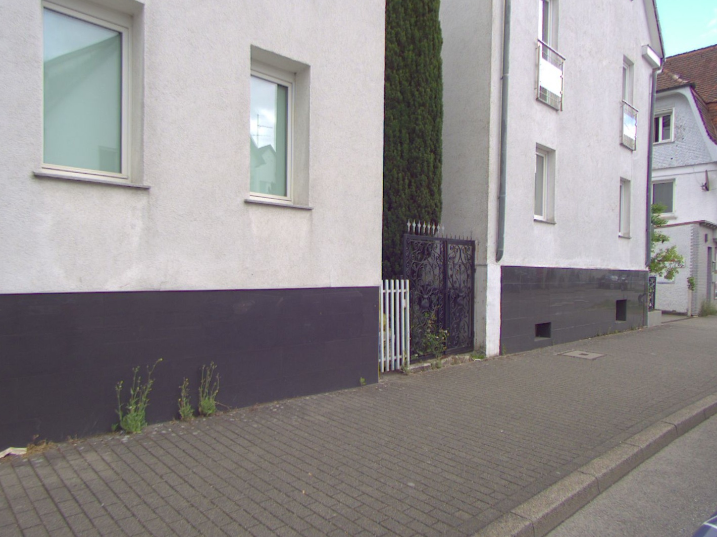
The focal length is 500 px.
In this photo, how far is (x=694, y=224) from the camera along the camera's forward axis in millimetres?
19780

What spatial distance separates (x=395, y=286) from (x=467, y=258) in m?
2.32

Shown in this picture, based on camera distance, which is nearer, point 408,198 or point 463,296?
point 408,198

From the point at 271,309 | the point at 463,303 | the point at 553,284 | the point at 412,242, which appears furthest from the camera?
the point at 553,284

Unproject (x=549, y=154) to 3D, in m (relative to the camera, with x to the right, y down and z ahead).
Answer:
(3.69, -2.14, 10.15)

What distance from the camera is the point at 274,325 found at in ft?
16.4

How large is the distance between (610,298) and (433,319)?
252 inches

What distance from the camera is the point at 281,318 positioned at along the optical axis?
5.12 meters

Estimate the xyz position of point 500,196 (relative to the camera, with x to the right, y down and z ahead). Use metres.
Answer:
(2.32, -1.15, 8.54)

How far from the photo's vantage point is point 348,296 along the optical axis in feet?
19.1

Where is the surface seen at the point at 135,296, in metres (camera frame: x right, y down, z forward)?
(-1.84, 0.22, 4.00)

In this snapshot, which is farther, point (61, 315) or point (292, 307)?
point (292, 307)

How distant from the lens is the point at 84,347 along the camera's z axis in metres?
3.68

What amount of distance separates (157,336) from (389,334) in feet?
10.8

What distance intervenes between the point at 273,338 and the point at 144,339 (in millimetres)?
1347

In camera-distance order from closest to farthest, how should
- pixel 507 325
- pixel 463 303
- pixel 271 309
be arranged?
pixel 271 309
pixel 463 303
pixel 507 325

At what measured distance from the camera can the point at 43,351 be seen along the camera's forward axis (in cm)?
346

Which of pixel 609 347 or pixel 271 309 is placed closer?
pixel 271 309

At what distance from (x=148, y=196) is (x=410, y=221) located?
154 inches

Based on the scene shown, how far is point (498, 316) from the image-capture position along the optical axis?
337 inches

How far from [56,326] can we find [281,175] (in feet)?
9.41

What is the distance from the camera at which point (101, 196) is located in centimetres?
384

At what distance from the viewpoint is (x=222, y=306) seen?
4600 mm
